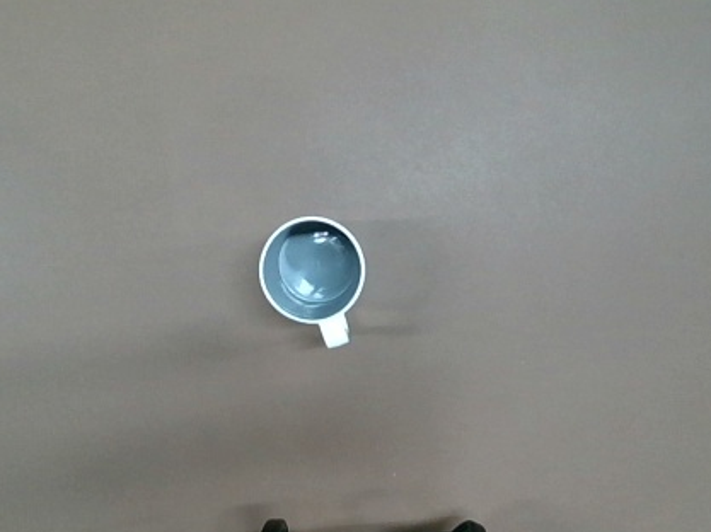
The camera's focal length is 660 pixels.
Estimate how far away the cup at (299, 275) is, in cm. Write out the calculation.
True size ≈ 8.8 cm
Endpoints: (260, 266), (361, 291)
Apparent size = √((361 − 260)² + (291 − 266)²) = 104 px
Distance = focal length × true size ÷ apparent size = 660 × 8.8 ÷ 104 = 55.8 cm
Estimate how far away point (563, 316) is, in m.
0.608
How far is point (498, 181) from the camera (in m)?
0.589
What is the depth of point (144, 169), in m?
0.589
